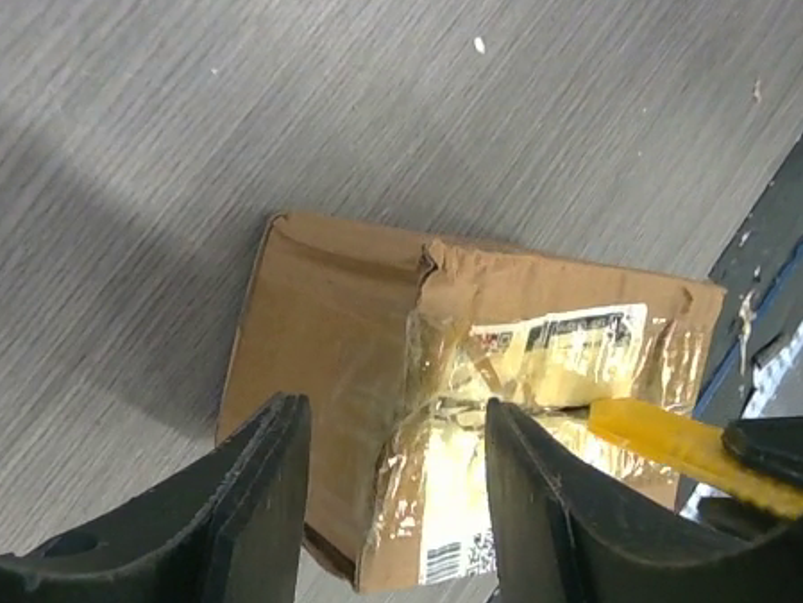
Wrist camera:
Moving straight along its axis, the tool tip reaches the level of the box at [399, 328] after 1.2 cm.
